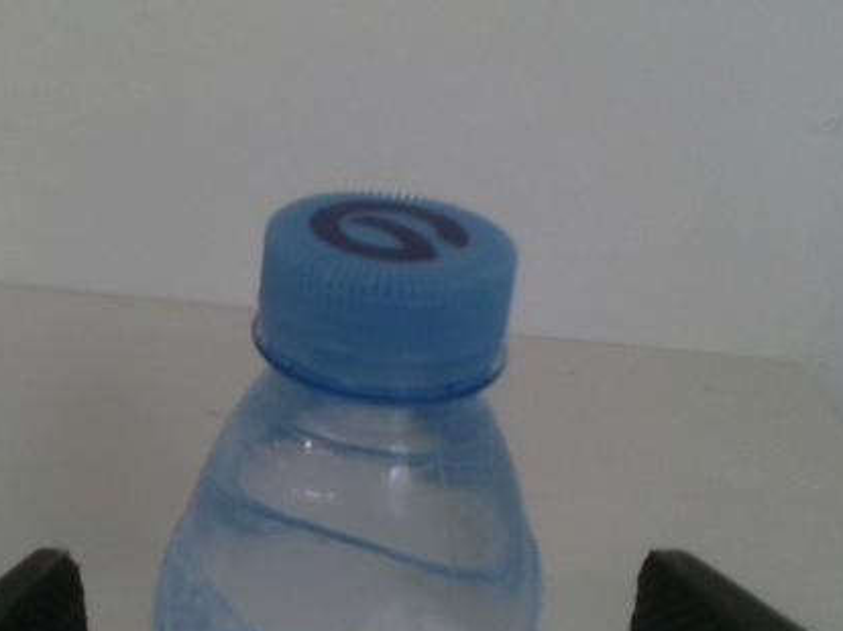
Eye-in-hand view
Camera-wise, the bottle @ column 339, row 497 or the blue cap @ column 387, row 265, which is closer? bottle
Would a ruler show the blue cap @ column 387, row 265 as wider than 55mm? yes
